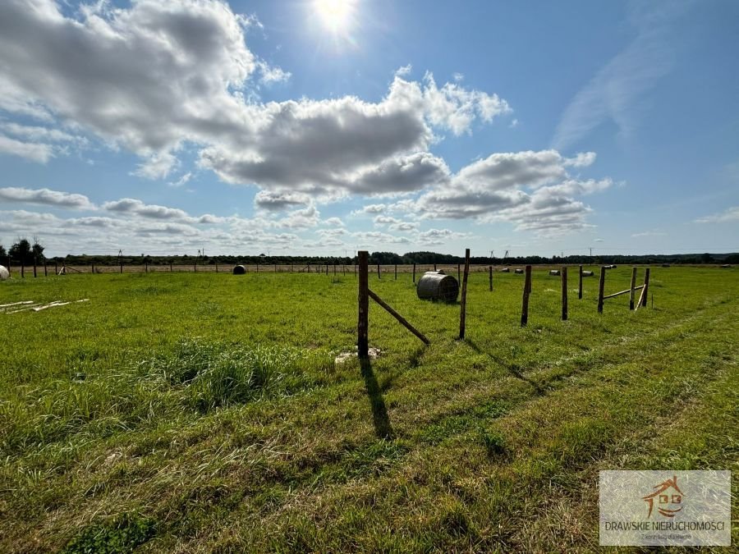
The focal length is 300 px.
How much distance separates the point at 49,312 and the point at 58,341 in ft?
17.4

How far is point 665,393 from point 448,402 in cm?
405

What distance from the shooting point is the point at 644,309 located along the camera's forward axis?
14.2m

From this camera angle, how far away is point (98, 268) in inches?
2130

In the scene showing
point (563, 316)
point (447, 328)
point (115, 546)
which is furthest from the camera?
point (563, 316)

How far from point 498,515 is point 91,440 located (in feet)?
16.6

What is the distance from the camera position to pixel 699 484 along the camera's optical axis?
128 inches

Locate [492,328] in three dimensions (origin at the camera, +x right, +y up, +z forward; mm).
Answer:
(4161, -1753, 10023)

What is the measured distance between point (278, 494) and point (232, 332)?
6.75 metres

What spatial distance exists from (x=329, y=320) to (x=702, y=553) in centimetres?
958

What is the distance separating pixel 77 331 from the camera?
8523mm

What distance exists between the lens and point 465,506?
296cm

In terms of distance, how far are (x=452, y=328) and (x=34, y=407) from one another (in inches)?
378

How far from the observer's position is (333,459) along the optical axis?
147 inches

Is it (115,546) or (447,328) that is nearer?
(115,546)

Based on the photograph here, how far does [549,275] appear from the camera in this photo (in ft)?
144

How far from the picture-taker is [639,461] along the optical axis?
3.64 meters

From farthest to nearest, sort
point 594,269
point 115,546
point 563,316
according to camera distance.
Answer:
point 594,269
point 563,316
point 115,546

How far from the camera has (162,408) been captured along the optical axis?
4711 mm

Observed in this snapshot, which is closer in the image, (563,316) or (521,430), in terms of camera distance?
(521,430)

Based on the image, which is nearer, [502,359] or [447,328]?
[502,359]

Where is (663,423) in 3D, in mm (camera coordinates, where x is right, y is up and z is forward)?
(4471, -2238, 4504)

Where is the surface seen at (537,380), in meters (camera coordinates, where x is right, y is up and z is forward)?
(3.49, -2.15, 6.15)
